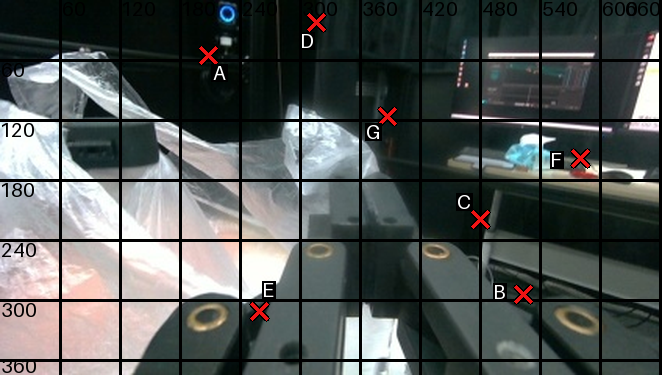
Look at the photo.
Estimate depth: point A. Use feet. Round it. 5 feet
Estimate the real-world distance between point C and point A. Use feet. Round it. 5 feet
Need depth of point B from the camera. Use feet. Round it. 5 feet
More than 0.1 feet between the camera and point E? Yes
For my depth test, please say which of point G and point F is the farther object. Point G
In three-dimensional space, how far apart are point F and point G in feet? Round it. 3 feet
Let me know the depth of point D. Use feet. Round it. 5 feet
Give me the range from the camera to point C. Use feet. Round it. 5 feet
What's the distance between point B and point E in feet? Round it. 6 feet
